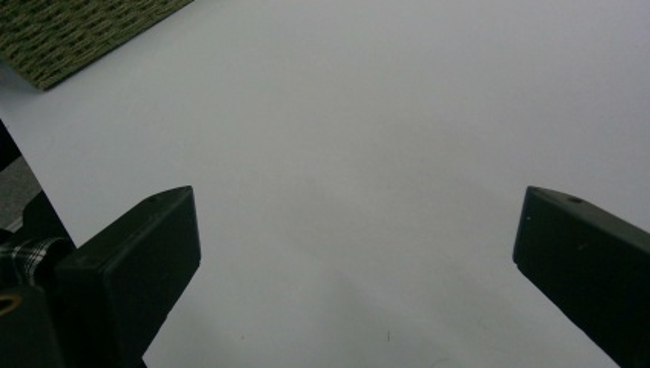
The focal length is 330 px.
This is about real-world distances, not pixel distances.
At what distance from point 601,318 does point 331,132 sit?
0.200 meters

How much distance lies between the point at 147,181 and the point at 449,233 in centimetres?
22.1

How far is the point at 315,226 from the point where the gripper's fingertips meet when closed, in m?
0.102

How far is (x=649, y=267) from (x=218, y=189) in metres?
0.227

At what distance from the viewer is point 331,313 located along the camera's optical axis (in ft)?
0.596

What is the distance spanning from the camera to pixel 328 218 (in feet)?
0.699

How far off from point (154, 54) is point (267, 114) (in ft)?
0.572

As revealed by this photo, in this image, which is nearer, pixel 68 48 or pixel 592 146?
pixel 592 146

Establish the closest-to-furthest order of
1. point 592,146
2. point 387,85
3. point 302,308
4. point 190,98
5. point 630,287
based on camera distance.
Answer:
point 630,287 → point 302,308 → point 592,146 → point 387,85 → point 190,98

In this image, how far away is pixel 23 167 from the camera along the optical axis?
1179mm

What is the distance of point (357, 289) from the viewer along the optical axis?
0.610ft

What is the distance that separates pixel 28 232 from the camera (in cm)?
32.9

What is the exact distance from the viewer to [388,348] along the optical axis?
16.7 cm

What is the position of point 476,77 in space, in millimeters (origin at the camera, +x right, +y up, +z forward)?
(116, 81, 254)

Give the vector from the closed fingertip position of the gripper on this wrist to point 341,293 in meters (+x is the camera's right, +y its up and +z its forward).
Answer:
(0.001, -0.055, 0.074)

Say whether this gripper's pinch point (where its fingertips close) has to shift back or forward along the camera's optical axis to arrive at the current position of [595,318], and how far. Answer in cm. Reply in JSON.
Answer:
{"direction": "back", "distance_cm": 4.2}

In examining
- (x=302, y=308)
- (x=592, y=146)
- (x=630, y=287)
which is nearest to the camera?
(x=630, y=287)

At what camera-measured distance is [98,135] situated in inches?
11.68

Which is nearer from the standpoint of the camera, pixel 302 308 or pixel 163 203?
pixel 163 203

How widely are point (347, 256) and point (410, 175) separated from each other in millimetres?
68

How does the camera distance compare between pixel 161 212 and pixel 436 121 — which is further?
pixel 436 121

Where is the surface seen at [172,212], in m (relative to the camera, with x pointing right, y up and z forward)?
(-0.036, -0.007, 0.079)

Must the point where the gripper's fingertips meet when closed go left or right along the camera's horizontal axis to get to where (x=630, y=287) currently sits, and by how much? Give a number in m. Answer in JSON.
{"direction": "right", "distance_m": 0.050}

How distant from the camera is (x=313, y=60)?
11.80 inches

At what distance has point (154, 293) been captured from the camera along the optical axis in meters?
0.070

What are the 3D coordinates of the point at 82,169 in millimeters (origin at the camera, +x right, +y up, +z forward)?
(-203, 12, 278)

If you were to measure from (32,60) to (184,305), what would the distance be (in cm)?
31.0
